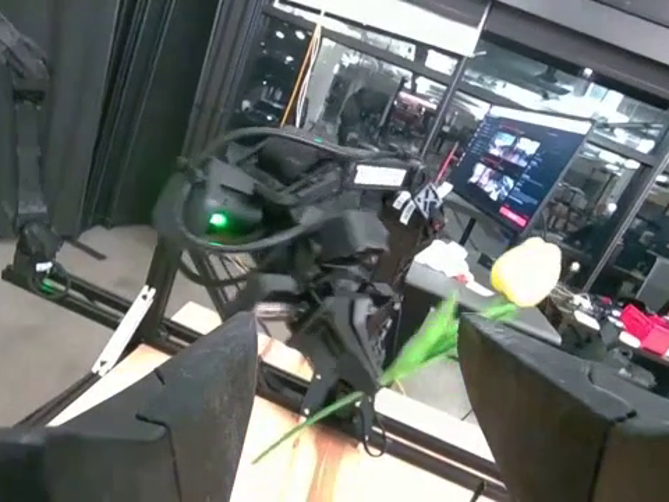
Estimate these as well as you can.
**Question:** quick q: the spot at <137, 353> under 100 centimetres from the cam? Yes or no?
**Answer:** Yes

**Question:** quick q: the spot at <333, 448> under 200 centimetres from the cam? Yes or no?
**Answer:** Yes

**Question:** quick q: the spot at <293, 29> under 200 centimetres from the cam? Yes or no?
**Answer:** No

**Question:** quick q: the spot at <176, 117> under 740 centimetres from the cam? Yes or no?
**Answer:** Yes

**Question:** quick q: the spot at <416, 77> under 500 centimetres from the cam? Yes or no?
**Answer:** Yes

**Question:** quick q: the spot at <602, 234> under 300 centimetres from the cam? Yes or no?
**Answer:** No

